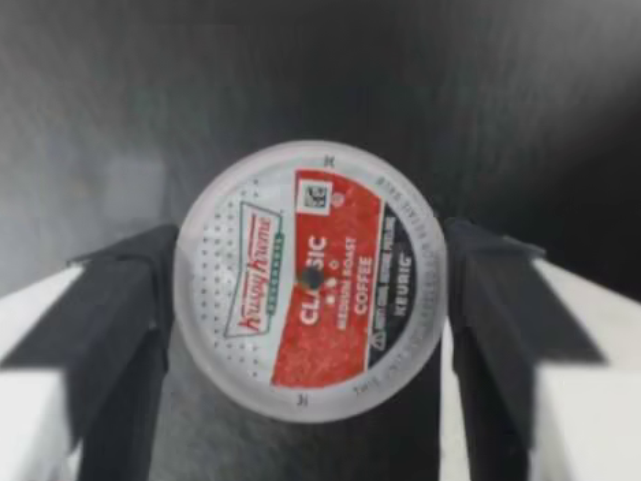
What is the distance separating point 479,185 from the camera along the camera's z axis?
280mm

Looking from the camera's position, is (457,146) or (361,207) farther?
(457,146)

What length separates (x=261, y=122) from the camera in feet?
0.936

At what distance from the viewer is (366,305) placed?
11.9cm

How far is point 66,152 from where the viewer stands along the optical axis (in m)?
0.282

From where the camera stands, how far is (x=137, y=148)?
0.283 metres

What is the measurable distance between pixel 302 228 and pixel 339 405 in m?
0.025

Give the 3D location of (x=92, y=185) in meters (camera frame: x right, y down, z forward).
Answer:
(-0.074, -0.018, 0.280)

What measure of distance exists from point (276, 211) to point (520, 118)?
0.184 metres

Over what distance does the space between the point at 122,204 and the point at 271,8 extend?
8.4cm

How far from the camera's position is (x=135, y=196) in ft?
0.915

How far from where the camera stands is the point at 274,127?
11.21 inches

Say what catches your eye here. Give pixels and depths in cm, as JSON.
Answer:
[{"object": "capsule", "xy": [309, 279], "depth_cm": 12.0}]

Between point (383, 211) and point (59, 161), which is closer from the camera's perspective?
point (383, 211)

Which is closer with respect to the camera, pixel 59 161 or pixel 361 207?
pixel 361 207

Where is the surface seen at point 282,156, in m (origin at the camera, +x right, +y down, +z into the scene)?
(-0.005, -0.012, 0.120)

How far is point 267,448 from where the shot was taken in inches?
10.08
